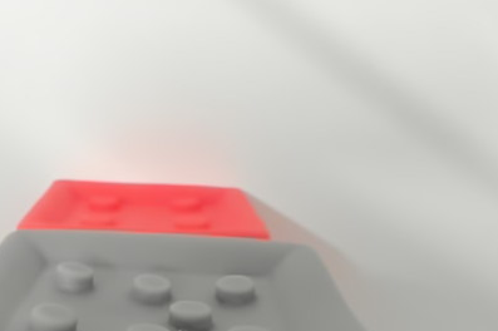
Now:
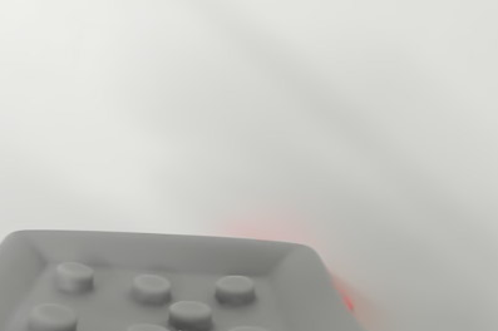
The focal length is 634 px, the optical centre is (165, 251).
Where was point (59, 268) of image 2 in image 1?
moved
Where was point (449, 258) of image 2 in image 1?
[446, 166]
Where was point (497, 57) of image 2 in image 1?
out of view
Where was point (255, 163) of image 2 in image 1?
[119, 26]
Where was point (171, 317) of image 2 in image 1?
moved
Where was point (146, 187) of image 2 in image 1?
out of view
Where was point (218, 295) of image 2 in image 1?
moved
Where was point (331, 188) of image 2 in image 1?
[248, 61]
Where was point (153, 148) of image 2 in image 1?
out of view
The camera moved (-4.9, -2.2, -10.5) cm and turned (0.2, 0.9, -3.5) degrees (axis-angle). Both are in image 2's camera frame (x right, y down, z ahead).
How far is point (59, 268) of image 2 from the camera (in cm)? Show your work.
Match in image 1: it moved, so can't triangulate
Depth by eye: about 9.2 cm
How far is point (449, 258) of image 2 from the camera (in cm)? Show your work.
Match in image 1: (446, 166)
Lens distortion: small
With the camera's turn undone = (446, 166) rotated by (-0.2, -0.9, 3.5) degrees = (439, 186)
Disparity in y = 186 - 258 = -72 px
Pixels from centre = 186 - 251 = -65 px
Depth = (focal length * move down - pixels from centre * move ahead) / disparity = (634 * (-2.2) - (-65) * (-10.5)) / (-72) = (-1394.8 - 682.5) / (-72) = -2077.3 / (-72) = 28.9 cm
